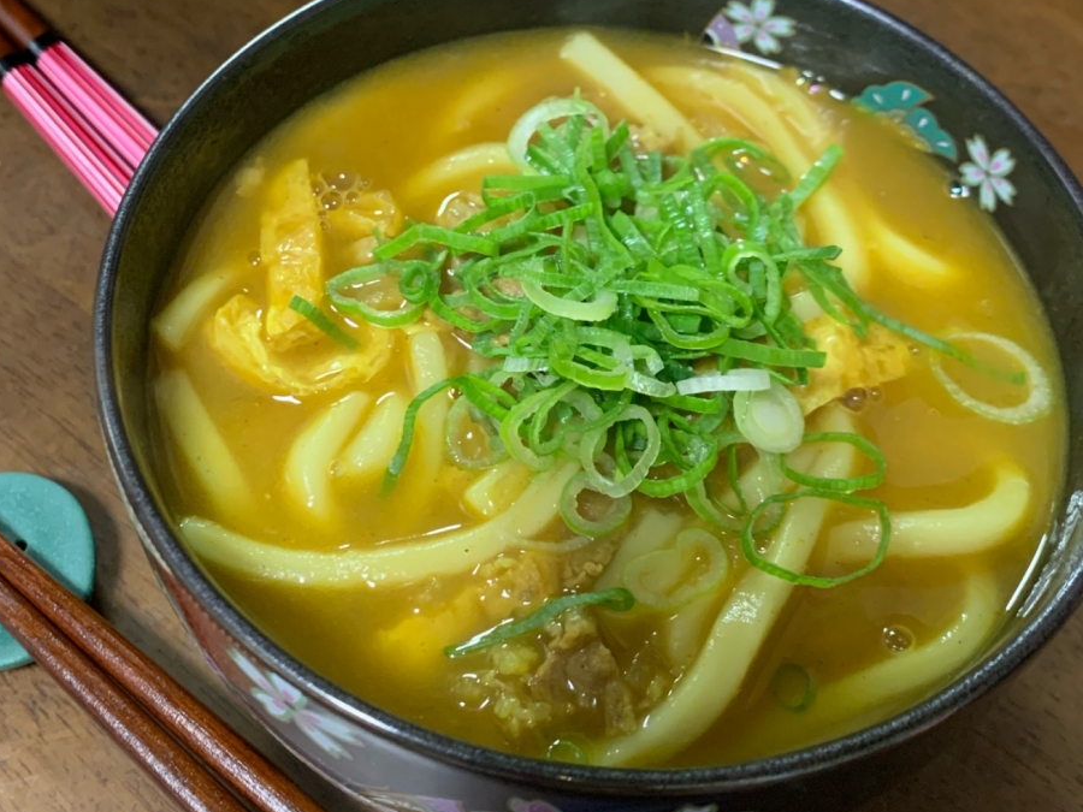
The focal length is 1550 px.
Could you tell me whether the curry broth would fit into a gap 7 centimeters wide? Yes or no?
No

For this image, determine the depth of the curry broth.
22.9 centimeters

